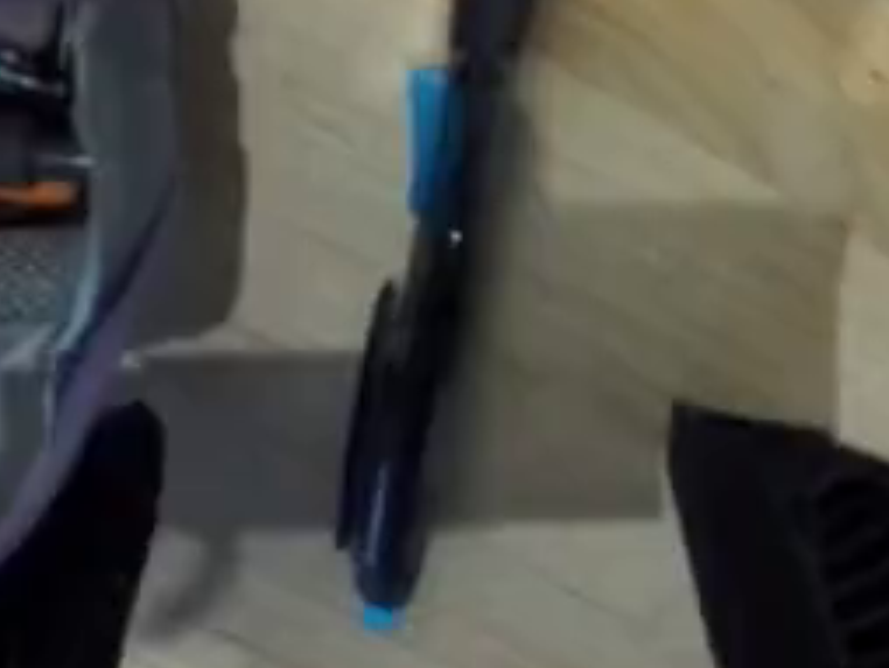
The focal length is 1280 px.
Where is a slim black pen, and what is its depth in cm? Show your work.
Position in the image: (428, 260)
Opposite edges: (410, 164), (492, 181)
Span in the image = sqrt((492 - 410)^2 + (181 - 164)^2) = 84 px
Physical span ≈ 1.3 cm
Distance from the camera = focal length * physical span / span in the image = 1280 * 1.3 / 84 = 19.8 cm
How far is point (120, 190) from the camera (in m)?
0.17
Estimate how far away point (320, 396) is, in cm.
21.2
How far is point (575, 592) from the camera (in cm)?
22.4
